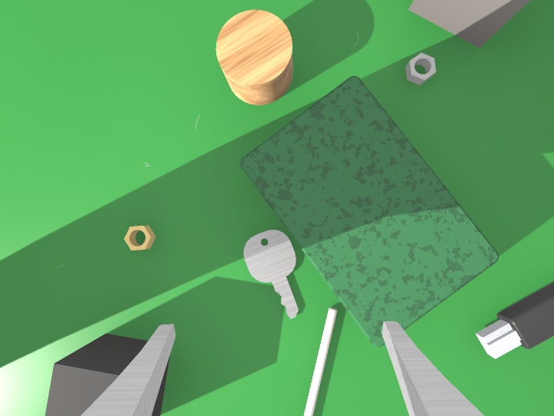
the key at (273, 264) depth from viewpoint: 0.176 m.
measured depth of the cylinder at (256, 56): 0.158 m.
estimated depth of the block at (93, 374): 0.142 m.
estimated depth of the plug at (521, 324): 0.158 m.
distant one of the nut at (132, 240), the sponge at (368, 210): The nut.
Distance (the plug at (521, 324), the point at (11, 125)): 0.291 m.
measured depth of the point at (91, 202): 0.186 m.
